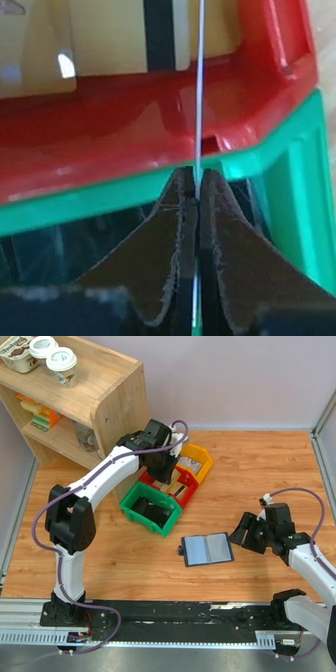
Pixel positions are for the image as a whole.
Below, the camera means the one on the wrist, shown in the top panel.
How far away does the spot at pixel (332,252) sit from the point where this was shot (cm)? Roughly 27.1 cm from the viewpoint.
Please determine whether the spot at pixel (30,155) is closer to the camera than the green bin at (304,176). yes
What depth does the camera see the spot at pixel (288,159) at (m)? It's 0.242 m away.
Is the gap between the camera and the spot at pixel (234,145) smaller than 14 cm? no
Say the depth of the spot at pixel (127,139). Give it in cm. Looks like 20.9 cm.
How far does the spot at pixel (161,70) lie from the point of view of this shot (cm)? About 25.7 cm.
